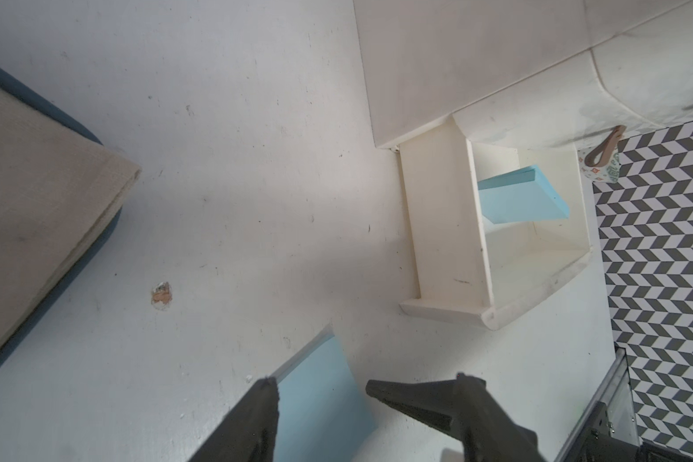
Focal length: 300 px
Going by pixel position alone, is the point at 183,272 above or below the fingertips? The point at 183,272 appears above the fingertips in the image.
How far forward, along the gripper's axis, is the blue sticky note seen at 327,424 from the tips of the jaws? About 2.4 in, forward only.
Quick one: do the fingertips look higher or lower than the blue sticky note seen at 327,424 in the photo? In the photo, the fingertips appear higher than the blue sticky note seen at 327,424.
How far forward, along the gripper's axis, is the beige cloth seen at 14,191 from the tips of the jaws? About 2.0 in, forward only.
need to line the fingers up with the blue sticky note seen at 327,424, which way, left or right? Pretty sure it's left.
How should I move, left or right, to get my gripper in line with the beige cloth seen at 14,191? Going by the photo, left.
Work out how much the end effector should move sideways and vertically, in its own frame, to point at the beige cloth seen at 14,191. To line the gripper up with the beige cloth seen at 14,191 in its own frame, it should move 5.5 in to the left and 1.6 in up.
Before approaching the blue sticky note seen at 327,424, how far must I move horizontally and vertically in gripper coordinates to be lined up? Move the gripper 0.8 in to the left and 4.9 in down.
